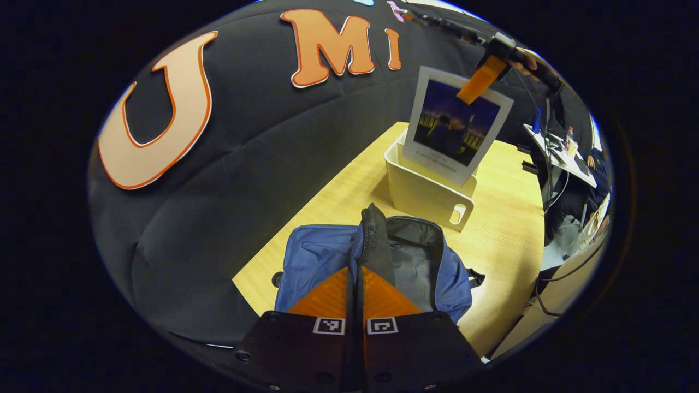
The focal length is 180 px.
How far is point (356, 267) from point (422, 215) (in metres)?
0.376

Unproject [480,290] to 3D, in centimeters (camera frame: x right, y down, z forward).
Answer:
(31.1, 24.0, 27.0)

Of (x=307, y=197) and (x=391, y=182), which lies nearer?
(x=391, y=182)

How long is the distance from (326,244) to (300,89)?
0.397 metres

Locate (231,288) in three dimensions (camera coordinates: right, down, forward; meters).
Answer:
(-0.377, 0.321, 0.400)

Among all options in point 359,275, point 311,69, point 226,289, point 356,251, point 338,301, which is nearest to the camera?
point 338,301

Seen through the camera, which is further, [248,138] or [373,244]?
[248,138]

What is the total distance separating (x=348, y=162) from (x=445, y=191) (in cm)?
42.2

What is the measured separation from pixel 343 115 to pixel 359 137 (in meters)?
0.163

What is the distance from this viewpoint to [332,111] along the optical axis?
0.441 metres

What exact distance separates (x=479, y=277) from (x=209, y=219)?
635mm

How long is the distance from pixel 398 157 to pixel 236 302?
0.715 m

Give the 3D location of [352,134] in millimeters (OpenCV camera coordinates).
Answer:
(13, -273, 590)

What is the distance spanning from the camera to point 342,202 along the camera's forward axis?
0.566 m

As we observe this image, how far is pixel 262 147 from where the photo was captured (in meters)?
0.333

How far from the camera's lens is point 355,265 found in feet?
0.447

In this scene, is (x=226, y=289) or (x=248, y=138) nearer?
(x=248, y=138)

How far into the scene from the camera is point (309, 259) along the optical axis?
1.086 feet

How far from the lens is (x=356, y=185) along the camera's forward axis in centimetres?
60.7

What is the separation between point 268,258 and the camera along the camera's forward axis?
0.461 meters

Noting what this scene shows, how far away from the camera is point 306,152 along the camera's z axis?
454mm

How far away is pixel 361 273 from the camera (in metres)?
0.123

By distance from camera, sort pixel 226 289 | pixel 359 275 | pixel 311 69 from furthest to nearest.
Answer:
pixel 226 289 > pixel 311 69 > pixel 359 275
